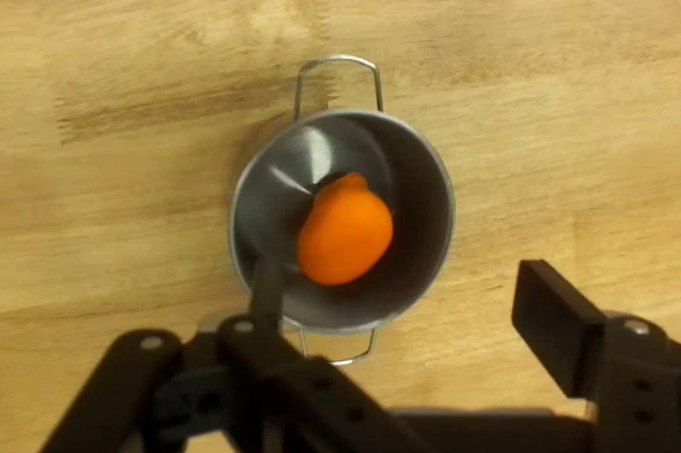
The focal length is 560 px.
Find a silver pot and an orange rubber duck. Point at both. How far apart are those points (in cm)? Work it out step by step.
Silver pot: at (426, 203), depth ≈ 25.7 cm
Orange rubber duck: at (345, 236), depth ≈ 25.6 cm
Difference in the image plane ≈ 4.1 cm
Depth difference = 25.7 - 25.6 = 0.1 cm
Straight-line distance = sqrt(difference in the image plane^2 + depth difference^2) = sqrt(4.1^2 + 0.1^2) = 4.1 cm
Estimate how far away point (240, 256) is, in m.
0.24
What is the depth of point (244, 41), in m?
0.27
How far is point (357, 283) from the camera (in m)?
0.27
